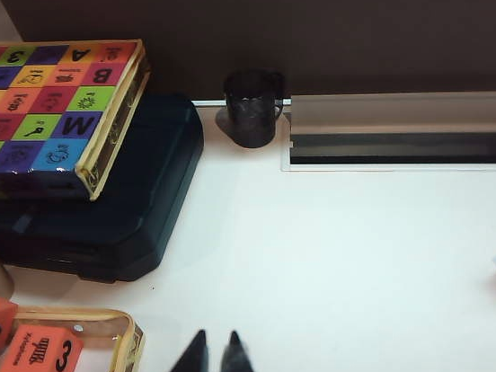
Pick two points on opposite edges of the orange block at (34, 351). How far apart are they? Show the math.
Actual size ≈ 6.8 cm
Edge pixels: (11, 343), (74, 365)
Size in the image = √((74 − 11)² + (365 − 343)²) = 67 px
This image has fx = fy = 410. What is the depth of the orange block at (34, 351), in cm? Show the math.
Depth = focal length × actual size ÷ size in the image = 410 × 6.8 ÷ 67 = 41.6 cm
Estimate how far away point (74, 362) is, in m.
0.444
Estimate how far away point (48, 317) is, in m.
0.441
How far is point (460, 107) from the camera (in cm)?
63.8
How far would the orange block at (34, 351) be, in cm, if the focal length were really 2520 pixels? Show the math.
Depth = focal length × actual size ÷ size in the image = 2520 × 6.8 ÷ 67 = 255.8 cm
